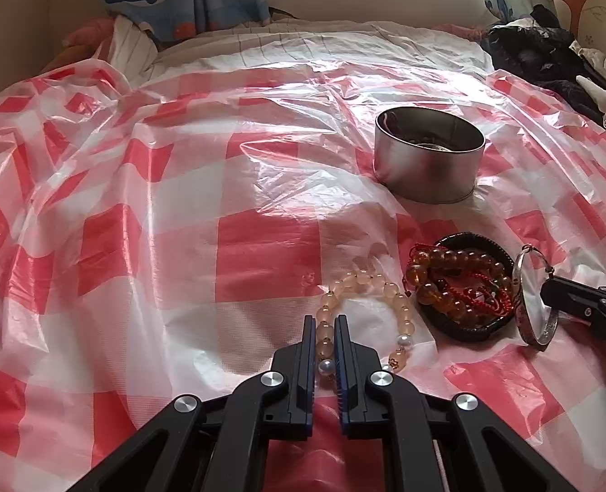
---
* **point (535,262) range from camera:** 0.154 m
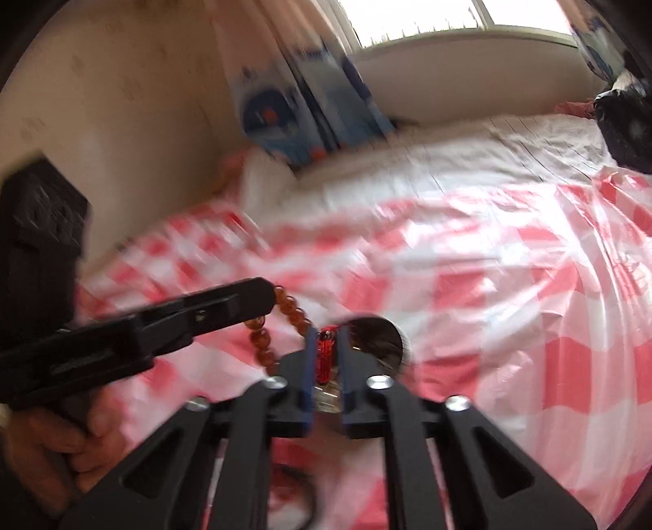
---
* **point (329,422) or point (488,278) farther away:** Point (488,278)
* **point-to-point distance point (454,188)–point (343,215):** 0.243 m
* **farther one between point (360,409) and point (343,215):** Point (343,215)
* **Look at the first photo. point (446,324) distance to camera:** 0.131 m
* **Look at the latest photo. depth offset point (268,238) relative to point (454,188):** 0.086 m
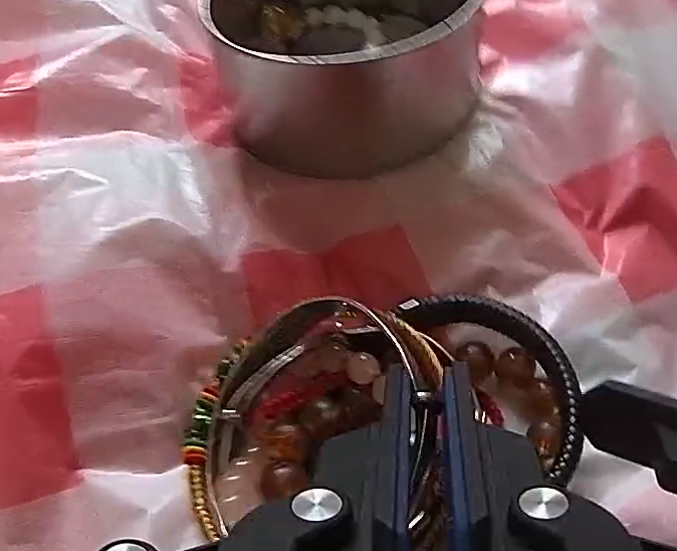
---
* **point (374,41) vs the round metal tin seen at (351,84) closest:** The round metal tin seen at (351,84)
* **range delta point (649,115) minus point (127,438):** 0.064 m
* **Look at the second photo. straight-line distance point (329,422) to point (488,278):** 0.206 m
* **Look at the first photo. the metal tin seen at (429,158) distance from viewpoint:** 0.182 m
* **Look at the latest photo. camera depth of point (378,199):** 0.199 m
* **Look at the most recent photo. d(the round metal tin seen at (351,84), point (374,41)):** 0.070 m
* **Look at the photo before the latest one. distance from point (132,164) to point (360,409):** 1.128 m
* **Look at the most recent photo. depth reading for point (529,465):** 0.091 m
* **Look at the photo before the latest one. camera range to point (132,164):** 0.708 m
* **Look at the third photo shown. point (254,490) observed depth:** 0.139 m
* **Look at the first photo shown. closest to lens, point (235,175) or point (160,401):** Point (160,401)
